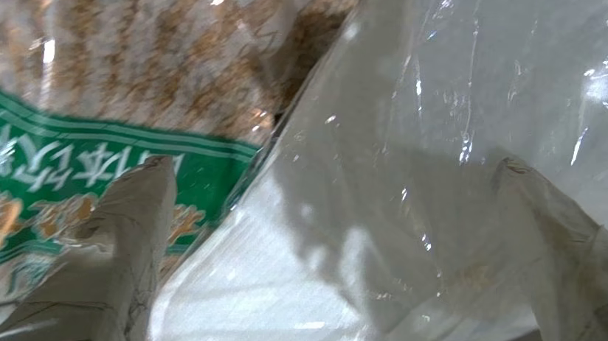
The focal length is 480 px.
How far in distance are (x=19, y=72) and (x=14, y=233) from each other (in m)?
0.063

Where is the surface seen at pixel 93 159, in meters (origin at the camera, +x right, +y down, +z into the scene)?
(-0.083, -0.004, 0.185)

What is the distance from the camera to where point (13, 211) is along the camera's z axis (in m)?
0.181

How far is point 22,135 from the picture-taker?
0.565ft

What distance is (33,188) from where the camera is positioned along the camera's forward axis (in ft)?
0.591

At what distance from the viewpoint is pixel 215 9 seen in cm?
17.3

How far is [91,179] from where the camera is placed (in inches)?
7.43

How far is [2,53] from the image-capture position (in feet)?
0.532

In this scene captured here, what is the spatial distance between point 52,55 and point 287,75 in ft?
0.281

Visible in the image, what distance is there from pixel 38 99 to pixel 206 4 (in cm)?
6.9

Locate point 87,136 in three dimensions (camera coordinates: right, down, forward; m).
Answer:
(-0.083, -0.013, 0.181)

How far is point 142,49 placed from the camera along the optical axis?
0.568 ft

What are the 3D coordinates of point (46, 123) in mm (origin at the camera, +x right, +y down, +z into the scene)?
(-94, -17, 173)

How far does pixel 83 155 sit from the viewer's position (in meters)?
0.183

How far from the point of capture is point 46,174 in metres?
0.180

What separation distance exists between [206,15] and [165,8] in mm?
14
